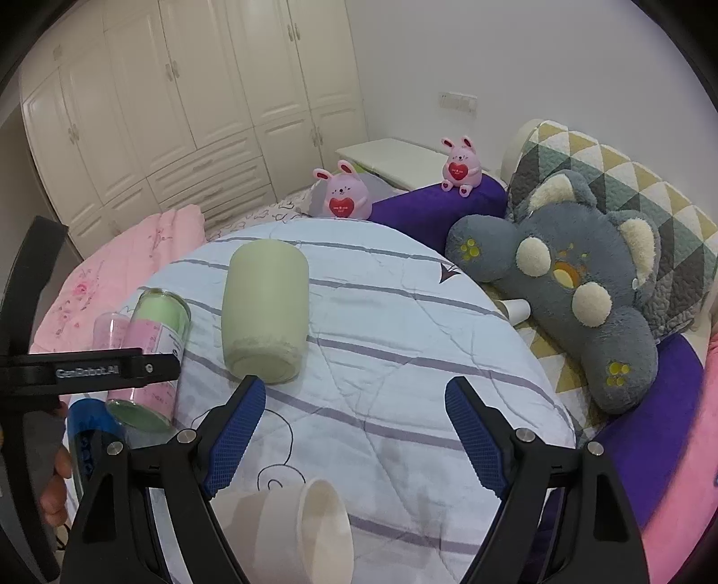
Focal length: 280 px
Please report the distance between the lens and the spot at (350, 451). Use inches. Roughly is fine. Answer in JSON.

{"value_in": 7}

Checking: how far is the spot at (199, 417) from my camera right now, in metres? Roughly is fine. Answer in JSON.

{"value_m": 0.20}

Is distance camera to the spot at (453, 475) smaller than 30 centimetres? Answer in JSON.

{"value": true}

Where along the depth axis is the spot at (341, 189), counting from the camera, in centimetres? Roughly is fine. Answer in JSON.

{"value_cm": 56}

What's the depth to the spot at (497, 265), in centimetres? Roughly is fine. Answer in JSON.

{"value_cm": 60}

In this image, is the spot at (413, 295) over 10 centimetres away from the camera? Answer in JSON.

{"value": true}

